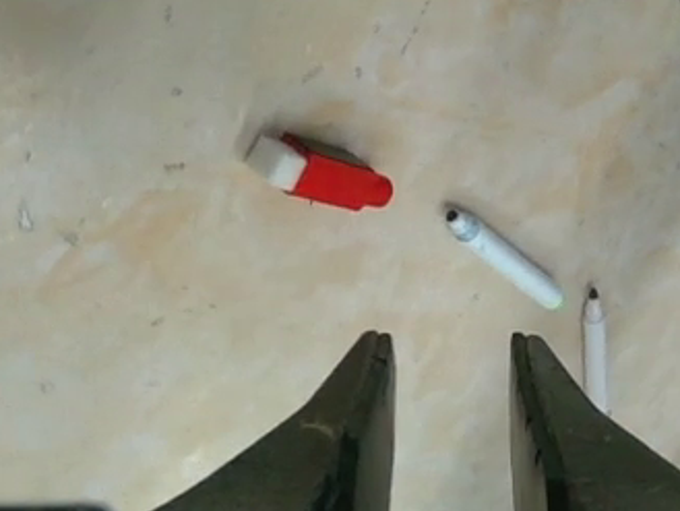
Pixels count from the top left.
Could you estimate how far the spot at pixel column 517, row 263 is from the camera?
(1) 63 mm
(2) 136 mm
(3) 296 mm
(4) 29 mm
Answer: (3)
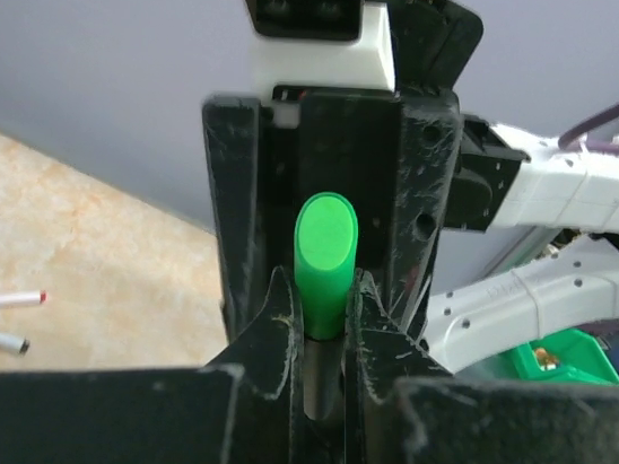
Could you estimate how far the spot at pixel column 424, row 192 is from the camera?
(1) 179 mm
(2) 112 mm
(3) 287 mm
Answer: (1)
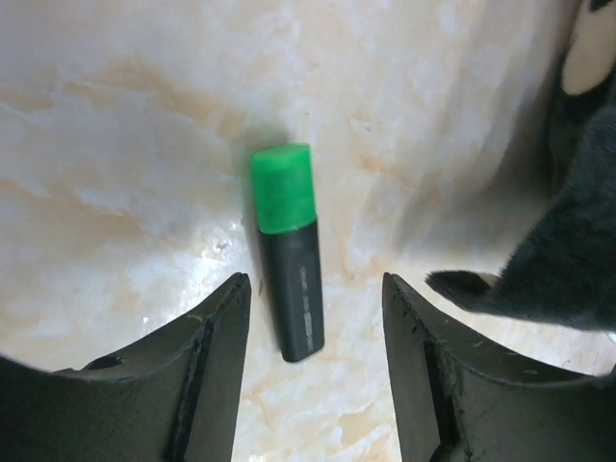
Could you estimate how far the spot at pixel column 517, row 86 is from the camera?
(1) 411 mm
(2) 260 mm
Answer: (2)
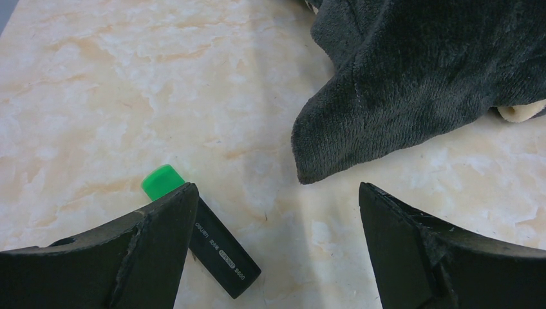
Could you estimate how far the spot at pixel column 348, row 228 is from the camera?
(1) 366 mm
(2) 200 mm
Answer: (2)
